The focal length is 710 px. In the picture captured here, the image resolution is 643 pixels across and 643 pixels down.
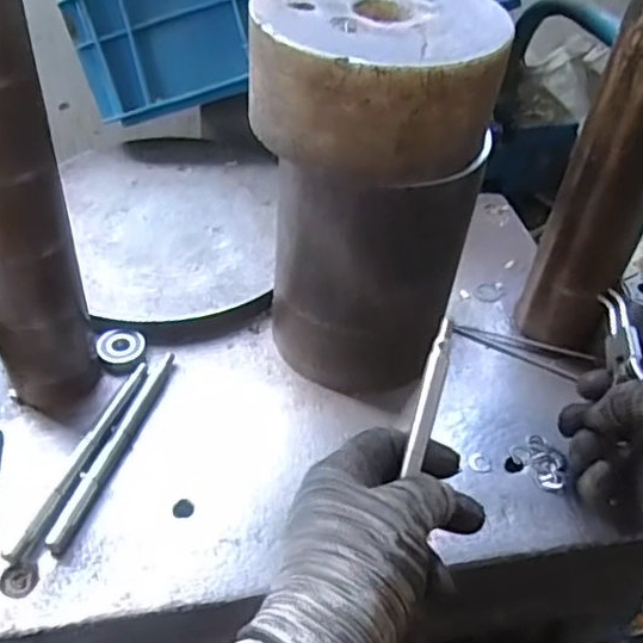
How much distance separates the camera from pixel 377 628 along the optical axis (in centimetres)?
29.2

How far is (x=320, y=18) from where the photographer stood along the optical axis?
1.276ft

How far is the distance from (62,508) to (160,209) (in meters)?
0.296

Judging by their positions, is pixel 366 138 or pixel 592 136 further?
pixel 592 136

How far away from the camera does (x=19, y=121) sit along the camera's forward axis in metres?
0.373

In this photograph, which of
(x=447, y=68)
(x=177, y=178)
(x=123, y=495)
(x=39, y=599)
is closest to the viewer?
(x=447, y=68)

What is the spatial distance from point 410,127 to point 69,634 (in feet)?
1.114

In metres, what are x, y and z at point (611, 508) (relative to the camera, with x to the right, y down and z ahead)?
(0.183, 0.118, 0.456)

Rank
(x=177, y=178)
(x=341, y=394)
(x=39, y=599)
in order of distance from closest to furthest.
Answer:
(x=39, y=599), (x=341, y=394), (x=177, y=178)

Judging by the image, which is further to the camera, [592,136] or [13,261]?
[592,136]

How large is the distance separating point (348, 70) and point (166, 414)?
0.273 m

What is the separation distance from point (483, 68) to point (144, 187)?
38.1cm

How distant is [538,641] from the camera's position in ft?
2.343

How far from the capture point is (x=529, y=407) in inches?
20.92

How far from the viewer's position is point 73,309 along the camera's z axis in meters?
0.468

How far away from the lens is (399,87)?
0.359 m

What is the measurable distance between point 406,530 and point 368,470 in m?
0.052

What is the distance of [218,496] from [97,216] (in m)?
0.294

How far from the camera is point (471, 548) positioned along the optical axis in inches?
17.56

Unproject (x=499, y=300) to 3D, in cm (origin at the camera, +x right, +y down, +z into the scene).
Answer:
(15.1, -1.8, 61.2)

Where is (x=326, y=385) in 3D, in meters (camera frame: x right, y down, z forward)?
(0.003, 0.048, 0.528)

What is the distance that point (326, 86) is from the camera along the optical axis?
364mm

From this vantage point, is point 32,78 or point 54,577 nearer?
point 32,78
